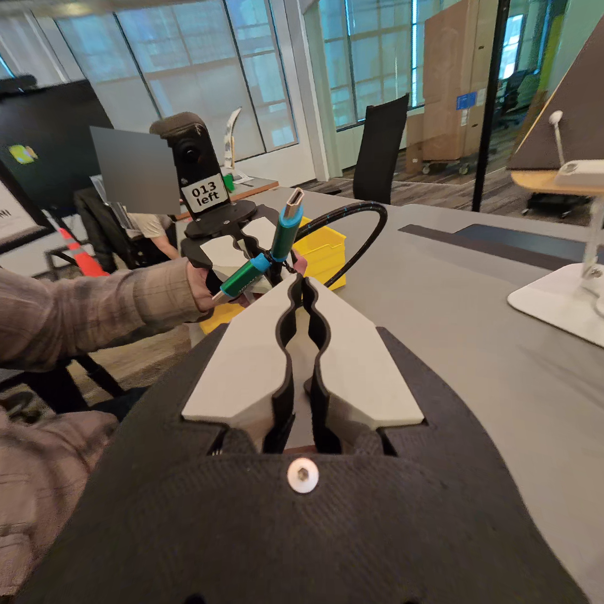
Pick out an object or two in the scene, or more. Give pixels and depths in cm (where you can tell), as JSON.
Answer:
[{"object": "thin black tie", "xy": [287, 265]}, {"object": "yellow bin", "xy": [320, 248], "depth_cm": 44.0}]

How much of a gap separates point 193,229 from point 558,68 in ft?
17.704

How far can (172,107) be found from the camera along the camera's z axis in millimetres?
3969

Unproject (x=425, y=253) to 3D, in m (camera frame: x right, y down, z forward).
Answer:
(0.266, -0.104, 0.545)

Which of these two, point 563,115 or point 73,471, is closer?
point 73,471

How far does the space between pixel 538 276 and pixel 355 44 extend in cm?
615.6

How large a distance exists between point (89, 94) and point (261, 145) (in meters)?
2.673

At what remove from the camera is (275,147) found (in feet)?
15.873

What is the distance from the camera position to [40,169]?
104.06 inches

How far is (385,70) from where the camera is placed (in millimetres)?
4837

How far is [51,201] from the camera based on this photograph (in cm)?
277.7

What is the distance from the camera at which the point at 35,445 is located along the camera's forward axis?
9.78 inches

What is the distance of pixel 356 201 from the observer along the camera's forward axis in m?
1.046

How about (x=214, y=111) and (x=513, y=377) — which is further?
(x=214, y=111)

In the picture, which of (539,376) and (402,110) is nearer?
(539,376)

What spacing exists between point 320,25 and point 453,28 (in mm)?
2337

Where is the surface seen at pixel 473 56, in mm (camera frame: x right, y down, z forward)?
(1819, -2607, 2687)

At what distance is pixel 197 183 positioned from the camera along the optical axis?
23.8 centimetres
